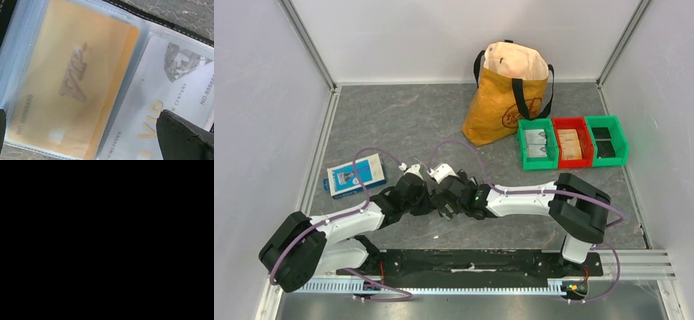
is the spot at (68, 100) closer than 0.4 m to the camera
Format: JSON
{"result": true}
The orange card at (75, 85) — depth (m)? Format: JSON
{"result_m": 0.156}
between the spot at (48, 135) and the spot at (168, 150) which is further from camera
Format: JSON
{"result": "spot at (48, 135)"}
